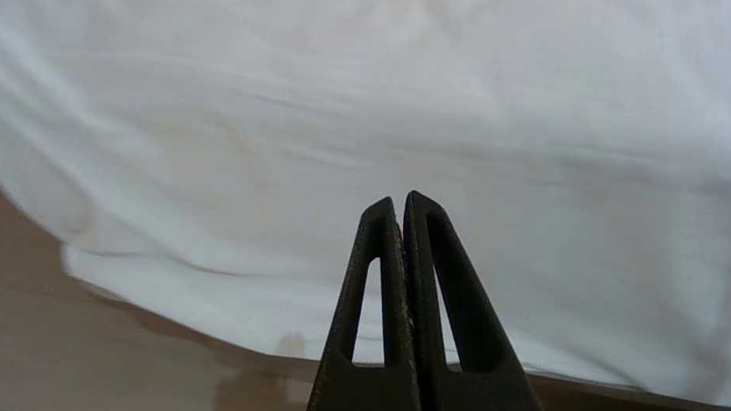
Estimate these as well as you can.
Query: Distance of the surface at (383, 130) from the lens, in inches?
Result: 13.5 in.
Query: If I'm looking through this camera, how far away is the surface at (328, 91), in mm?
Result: 344 mm.
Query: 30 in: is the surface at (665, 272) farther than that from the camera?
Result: No.
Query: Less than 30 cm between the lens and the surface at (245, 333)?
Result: No.
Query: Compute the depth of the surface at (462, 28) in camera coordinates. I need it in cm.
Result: 35.0 cm.
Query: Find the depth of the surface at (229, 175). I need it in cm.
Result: 40.0 cm.
